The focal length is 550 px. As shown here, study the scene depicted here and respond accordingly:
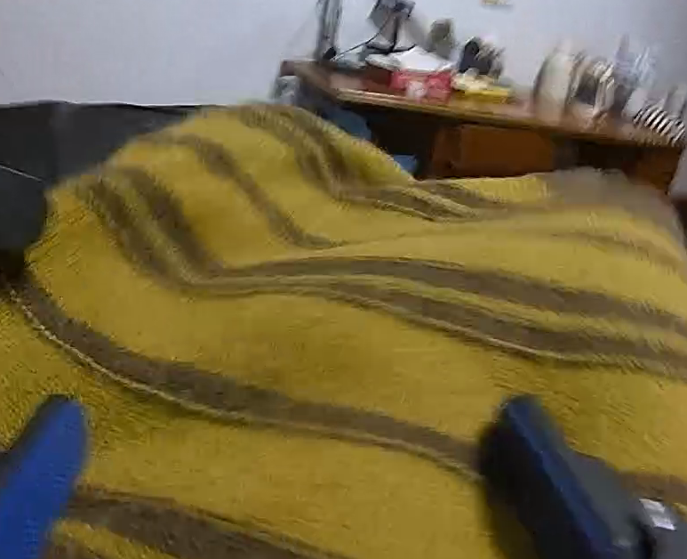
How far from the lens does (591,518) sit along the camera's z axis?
0.067 metres

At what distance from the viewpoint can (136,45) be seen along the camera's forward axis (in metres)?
1.515

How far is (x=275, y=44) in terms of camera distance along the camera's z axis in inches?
67.90

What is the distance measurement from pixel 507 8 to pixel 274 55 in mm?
1019

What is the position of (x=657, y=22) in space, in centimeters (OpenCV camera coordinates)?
(180.1, -138.1, 249.0)

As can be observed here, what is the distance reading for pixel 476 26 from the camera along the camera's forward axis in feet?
6.546

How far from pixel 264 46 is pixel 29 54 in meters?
0.771

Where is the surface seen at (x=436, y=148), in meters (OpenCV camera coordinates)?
(0.271, -0.370, 1.535)

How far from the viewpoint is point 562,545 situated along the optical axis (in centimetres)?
7.1

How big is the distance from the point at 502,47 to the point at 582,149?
0.554m

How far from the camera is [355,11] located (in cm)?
175.0

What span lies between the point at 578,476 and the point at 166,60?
5.831ft

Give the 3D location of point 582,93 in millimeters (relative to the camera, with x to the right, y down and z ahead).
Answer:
(1033, -767, 2100)

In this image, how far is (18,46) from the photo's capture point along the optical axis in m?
1.330

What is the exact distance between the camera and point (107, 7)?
4.621ft

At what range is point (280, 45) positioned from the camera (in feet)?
5.694
